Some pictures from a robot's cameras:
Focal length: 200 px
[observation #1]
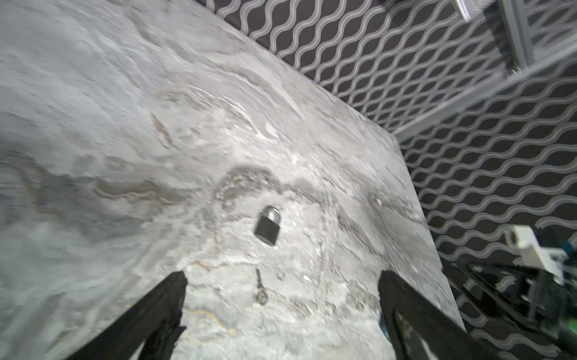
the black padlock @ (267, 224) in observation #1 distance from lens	292 millimeters
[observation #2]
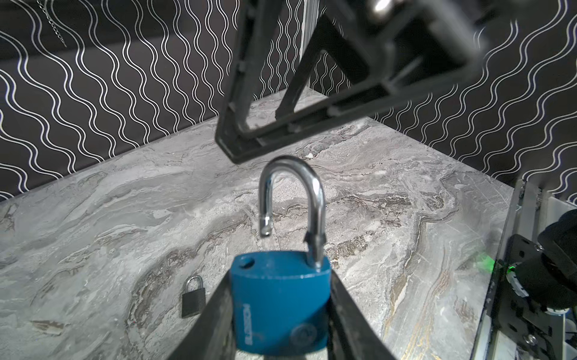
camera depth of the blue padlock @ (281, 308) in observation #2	71 millimeters
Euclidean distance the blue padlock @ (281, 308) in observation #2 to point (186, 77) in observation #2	625 millimeters
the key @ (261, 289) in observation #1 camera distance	259 millimeters
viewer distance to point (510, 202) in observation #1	578 millimeters
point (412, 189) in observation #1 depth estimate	736 millimeters
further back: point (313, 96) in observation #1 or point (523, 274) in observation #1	Point (313, 96) in observation #1
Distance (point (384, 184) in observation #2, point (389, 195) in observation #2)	30 millimeters
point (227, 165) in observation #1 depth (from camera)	299 millimeters
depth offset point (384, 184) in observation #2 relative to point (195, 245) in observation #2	116 millimeters
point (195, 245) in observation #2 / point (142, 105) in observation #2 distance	381 millimeters
